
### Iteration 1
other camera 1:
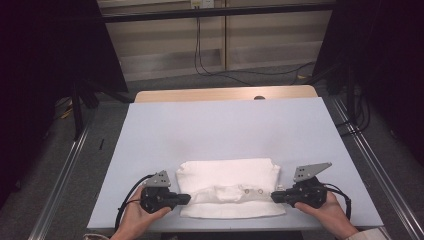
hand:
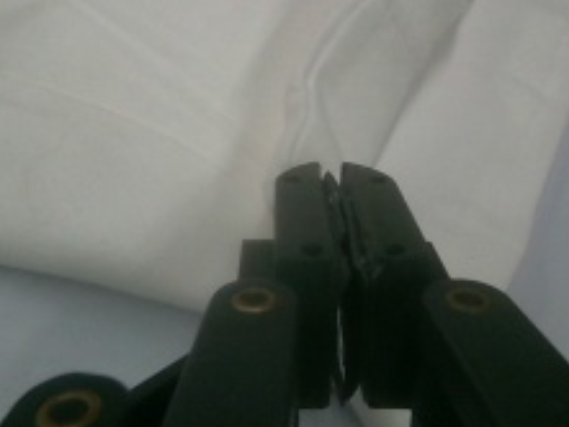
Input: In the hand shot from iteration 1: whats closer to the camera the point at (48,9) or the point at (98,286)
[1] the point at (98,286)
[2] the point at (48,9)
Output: [1] the point at (98,286)

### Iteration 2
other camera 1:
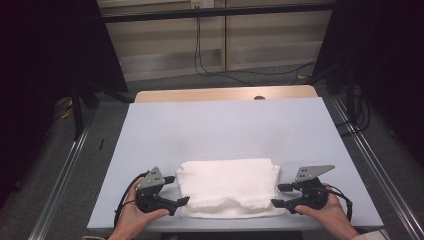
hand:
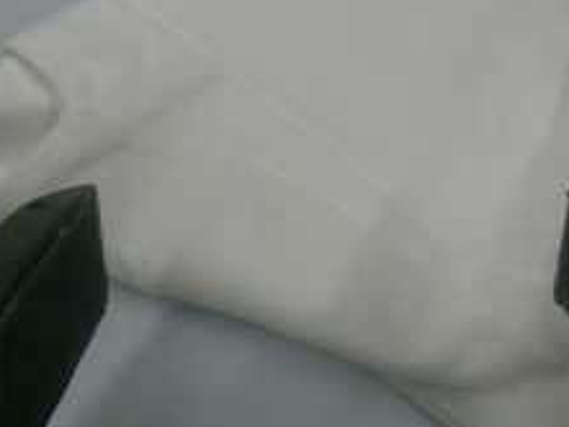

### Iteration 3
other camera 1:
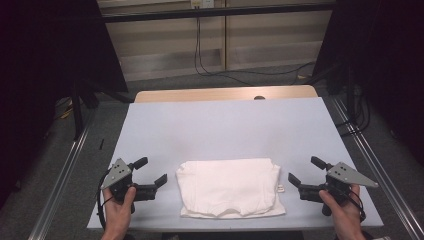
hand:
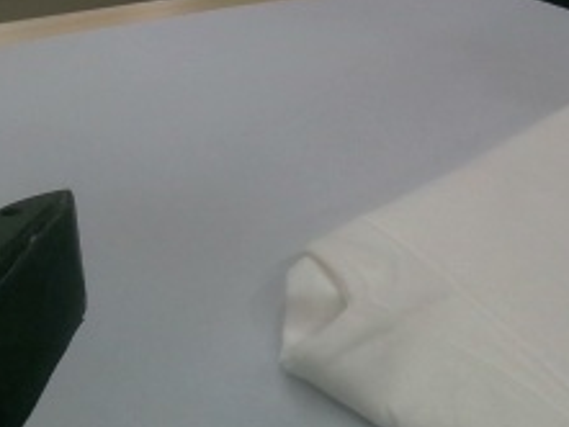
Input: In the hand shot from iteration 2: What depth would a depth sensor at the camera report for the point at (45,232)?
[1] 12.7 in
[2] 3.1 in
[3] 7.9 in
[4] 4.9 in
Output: [2] 3.1 in
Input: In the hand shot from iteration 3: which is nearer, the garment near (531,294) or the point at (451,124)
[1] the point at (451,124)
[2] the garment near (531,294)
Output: [2] the garment near (531,294)
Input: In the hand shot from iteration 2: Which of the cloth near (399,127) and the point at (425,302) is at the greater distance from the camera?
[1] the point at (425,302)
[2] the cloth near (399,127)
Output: [2] the cloth near (399,127)
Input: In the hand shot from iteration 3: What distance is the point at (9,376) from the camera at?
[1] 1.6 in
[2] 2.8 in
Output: [2] 2.8 in
